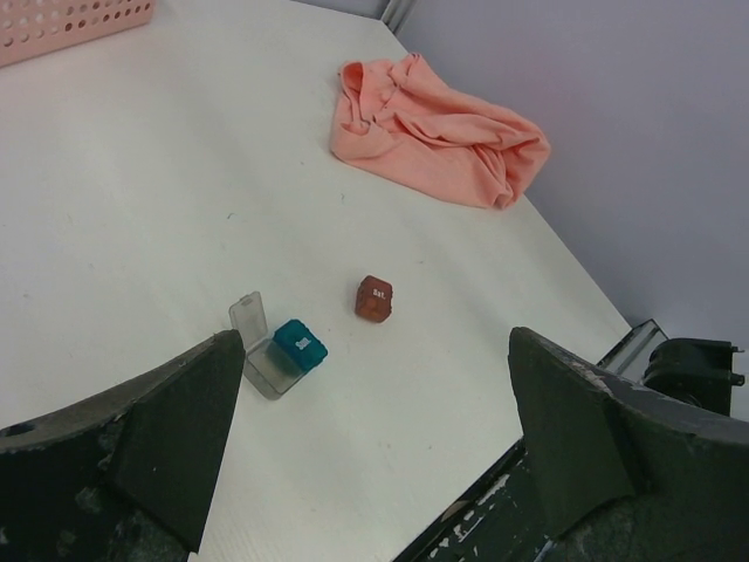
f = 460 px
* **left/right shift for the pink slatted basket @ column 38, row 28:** Left: 11 inches.
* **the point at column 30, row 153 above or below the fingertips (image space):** Above.
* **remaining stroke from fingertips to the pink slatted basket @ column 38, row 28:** 13 inches.
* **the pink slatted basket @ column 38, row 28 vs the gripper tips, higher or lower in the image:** Higher.
